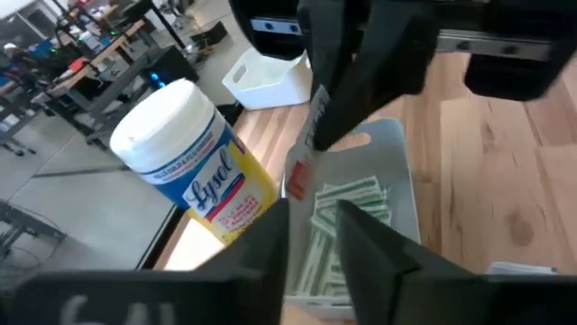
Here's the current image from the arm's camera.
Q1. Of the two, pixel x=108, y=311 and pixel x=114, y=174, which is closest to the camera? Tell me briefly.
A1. Pixel x=108, y=311 is nearer the lens.

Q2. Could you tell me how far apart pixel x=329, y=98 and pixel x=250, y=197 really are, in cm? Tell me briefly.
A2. Just about 22 cm.

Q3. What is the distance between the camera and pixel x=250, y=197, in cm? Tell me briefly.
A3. 34 cm or so.

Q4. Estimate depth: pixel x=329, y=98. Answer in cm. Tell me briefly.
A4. Close to 14 cm.

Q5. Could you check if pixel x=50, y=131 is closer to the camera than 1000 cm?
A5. Yes

